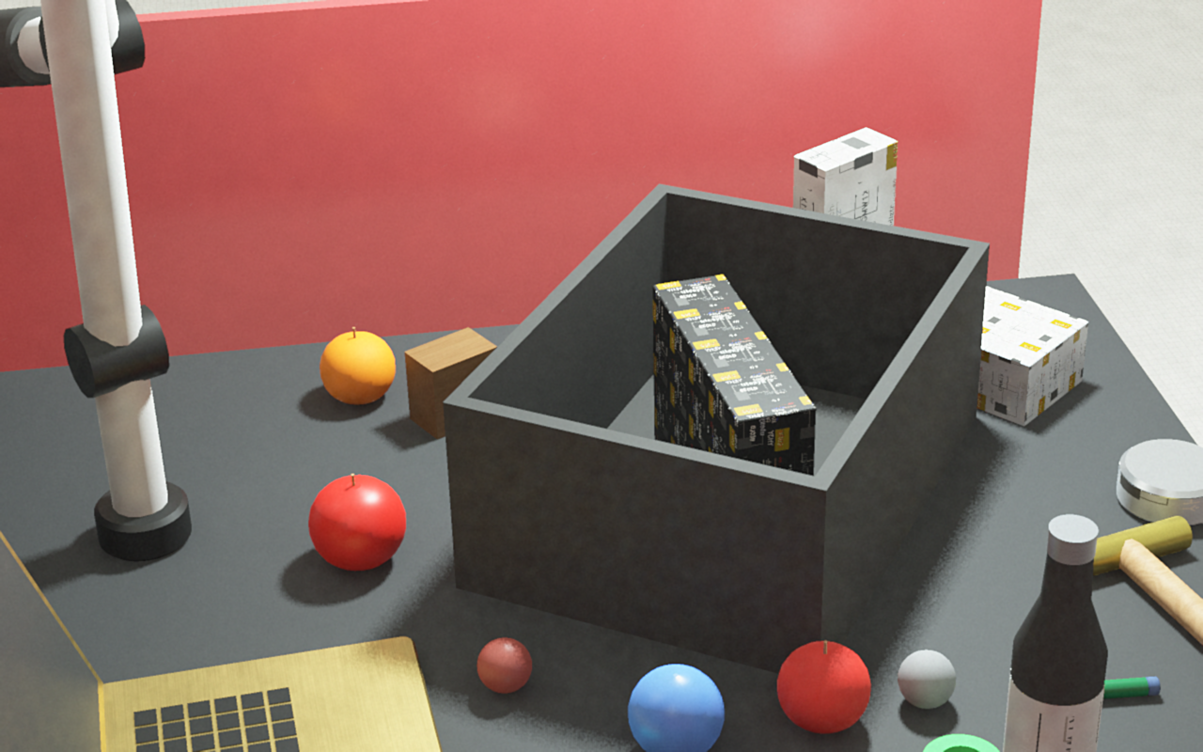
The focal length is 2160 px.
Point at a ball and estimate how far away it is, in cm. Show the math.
Pixel: (676, 711)
Endpoints: (629, 708), (723, 708)
Apparent span = 723 - 629 = 94 px
Actual span ≈ 6.4 cm
Distance from the camera = focal length * actual span / apparent span = 2160 * 6.4 / 94 = 147.1 cm
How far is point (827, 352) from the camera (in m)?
1.904
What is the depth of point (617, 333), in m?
1.856
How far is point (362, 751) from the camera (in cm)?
150.6
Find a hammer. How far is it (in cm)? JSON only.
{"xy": [1150, 571], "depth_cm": 164.7}
